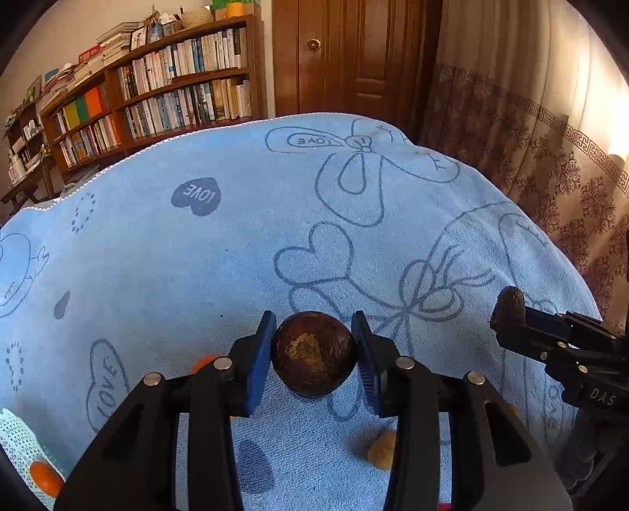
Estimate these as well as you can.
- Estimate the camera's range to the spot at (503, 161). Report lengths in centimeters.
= 67.1
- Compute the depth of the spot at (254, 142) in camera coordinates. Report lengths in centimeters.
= 34.1
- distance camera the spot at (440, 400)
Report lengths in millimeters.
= 63
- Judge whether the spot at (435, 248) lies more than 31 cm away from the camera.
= No.
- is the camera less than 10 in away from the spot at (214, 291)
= Yes.
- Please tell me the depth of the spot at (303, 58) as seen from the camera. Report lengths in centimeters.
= 92.0
